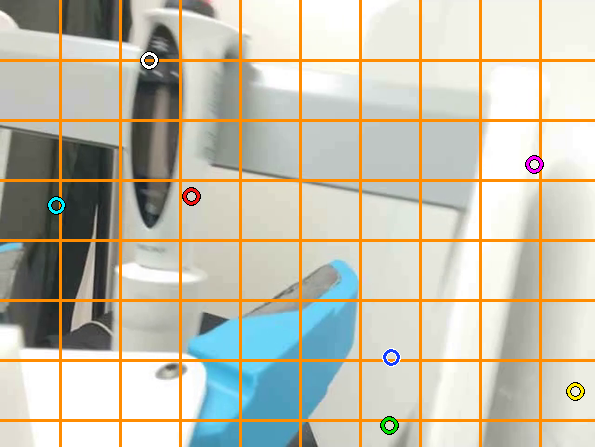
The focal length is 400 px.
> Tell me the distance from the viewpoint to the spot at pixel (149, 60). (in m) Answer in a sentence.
I'd estimate 0.154 m.
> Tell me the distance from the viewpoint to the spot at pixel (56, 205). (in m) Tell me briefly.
Depth: 1.009 m.
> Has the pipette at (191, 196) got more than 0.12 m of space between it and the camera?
Yep
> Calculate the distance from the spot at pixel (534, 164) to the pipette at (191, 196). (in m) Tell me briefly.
Estimated: 0.139 m.
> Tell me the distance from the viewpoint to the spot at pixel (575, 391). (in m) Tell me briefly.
0.178 m from the camera.
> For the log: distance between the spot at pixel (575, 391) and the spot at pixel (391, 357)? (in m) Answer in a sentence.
I get 0.135 m.
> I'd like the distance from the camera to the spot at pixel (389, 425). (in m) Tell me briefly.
Approximately 0.291 m.
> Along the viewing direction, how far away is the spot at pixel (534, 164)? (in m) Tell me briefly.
Looks like 0.165 m.
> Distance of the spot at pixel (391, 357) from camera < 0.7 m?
Yep
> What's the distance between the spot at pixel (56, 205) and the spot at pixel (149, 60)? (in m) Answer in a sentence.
I'd say 1.015 m.
